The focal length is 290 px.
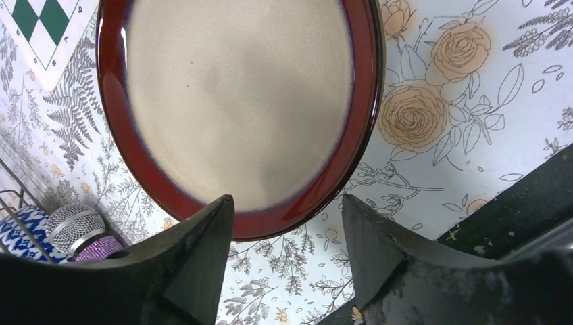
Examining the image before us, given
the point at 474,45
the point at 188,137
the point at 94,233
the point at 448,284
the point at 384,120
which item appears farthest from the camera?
the point at 94,233

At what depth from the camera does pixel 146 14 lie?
199 mm

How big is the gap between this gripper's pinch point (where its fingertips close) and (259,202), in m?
0.048

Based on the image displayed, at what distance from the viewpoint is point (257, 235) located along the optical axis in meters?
0.181

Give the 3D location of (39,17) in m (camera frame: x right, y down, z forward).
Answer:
(-0.260, -0.154, 0.301)

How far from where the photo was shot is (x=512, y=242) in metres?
0.163

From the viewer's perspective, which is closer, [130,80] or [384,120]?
[384,120]

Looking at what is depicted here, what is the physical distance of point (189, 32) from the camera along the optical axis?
0.624 ft

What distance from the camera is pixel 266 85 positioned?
0.573 feet

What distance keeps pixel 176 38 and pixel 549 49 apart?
8.29 inches

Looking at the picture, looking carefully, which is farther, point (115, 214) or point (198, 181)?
point (115, 214)

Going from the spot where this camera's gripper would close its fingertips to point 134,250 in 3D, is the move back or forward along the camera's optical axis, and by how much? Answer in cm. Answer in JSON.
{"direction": "back", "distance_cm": 7.1}

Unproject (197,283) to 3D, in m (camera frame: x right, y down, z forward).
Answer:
(-0.028, 0.036, 0.090)

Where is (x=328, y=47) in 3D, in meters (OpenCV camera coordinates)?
(0.020, -0.061, 0.150)

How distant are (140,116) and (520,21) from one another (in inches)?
9.56

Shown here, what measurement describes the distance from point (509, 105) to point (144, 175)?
23.8cm

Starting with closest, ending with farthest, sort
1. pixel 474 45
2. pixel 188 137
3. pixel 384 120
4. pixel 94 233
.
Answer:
pixel 474 45 < pixel 384 120 < pixel 188 137 < pixel 94 233

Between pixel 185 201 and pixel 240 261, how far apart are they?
3.15 inches

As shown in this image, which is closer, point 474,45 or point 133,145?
point 474,45

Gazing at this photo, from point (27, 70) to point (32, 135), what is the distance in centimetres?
8.0

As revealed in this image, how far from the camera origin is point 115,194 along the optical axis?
315 mm

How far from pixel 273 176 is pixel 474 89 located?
12.2cm

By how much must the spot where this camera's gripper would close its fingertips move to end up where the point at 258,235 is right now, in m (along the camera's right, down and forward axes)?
(-0.018, 0.025, 0.031)

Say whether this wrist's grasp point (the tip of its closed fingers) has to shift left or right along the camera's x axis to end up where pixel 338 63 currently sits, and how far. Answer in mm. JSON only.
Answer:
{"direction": "right", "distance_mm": 26}

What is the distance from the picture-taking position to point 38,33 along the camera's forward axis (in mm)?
307

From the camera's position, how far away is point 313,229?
0.218 metres

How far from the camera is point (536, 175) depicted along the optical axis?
5.98 inches
